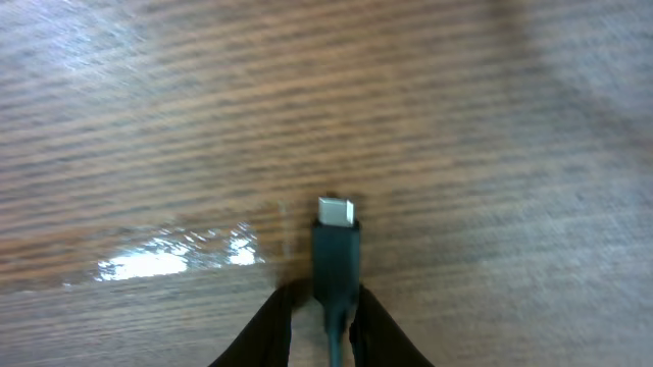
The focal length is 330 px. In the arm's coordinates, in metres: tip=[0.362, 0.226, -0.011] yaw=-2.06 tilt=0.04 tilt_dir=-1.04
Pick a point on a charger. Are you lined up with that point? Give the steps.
Charger: at (335, 256)
Where the gripper would land: (322, 304)
Offset right in the picture: about 0.003 m
Offset up in the picture: about 0.018 m
Picture right, in the arm's axes = (cos(yaw), sin(yaw)) = (cos(-2.06), sin(-2.06)) = (-0.470, -0.883)
Picture up, in the arm's axes = (-sin(yaw), cos(yaw)) = (0.883, -0.470)
Move = offset right * picture right + offset up * picture up = 0.003 * (-0.470, -0.883) + 0.018 * (0.883, -0.470) = (0.014, -0.011) m
Goal = tip + move = (0.362, 0.226) + (0.014, -0.011) = (0.376, 0.215) m
Length of the move = sqrt(0.014^2 + (-0.011)^2) = 0.018 m
Lined up (within 0.02 m)? 0.018 < 0.02, so yes
